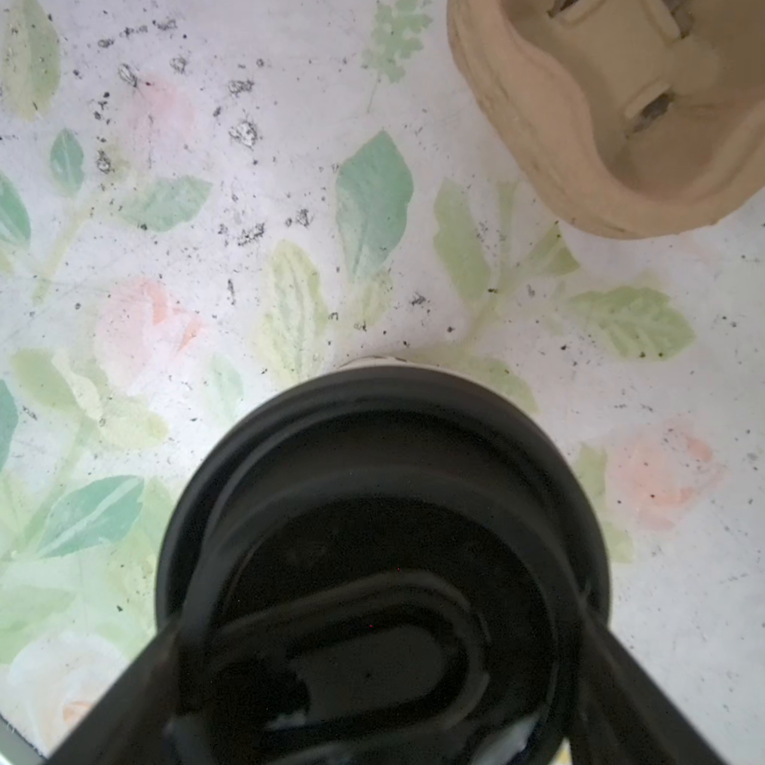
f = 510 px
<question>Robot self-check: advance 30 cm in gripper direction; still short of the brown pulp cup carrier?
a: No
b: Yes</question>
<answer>a</answer>
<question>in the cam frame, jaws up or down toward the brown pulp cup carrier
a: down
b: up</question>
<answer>b</answer>
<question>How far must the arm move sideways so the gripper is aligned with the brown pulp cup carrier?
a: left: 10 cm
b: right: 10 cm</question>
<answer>b</answer>
